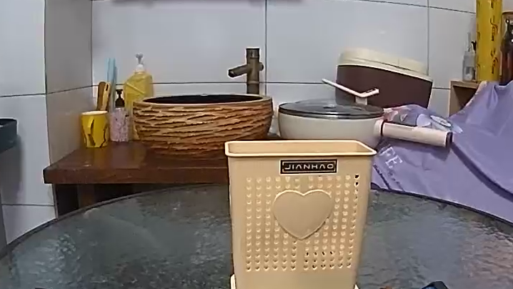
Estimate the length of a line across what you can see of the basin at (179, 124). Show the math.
True size ≈ 35.8 cm
Edge pixels: (135, 127), (271, 121)
Size in pixels = sqrt((271 - 135)^2 + (127 - 121)^2) = 136 px
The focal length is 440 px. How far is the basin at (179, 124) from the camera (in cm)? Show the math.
Depth = focal length * true size / size in pixels = 440 * 35.8 / 136 = 115.8 cm
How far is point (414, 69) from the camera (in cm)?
127.9
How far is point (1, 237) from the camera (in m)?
1.09
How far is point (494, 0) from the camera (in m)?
1.24
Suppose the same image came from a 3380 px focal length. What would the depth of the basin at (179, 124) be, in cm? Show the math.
Depth = focal length * true size / size in pixels = 3380 * 35.8 / 136 = 889.7 cm
